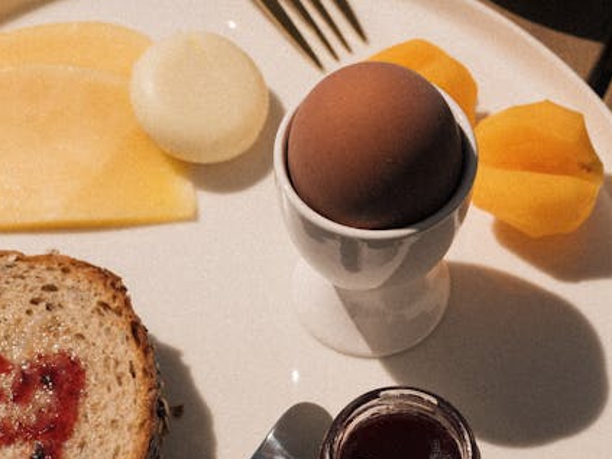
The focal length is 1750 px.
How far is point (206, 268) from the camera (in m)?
0.480
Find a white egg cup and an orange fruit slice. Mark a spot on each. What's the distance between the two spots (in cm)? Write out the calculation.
White egg cup: at (372, 265), depth ≈ 42.8 cm
Orange fruit slice: at (537, 168), depth ≈ 46.8 cm
Gap across the image ≈ 5.2 cm
Depth gap = 46.8 - 42.8 = 4.0 cm
Straight-line distance = √(gap across the image² + depth gap²) = √(5.2² + 4.0²) = 6.6 cm
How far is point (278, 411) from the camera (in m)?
0.457
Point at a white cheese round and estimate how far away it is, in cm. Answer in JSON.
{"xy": [198, 96], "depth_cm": 48.8}
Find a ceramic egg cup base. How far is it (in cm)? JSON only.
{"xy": [371, 312], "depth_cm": 46.1}
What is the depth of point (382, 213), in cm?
41.6
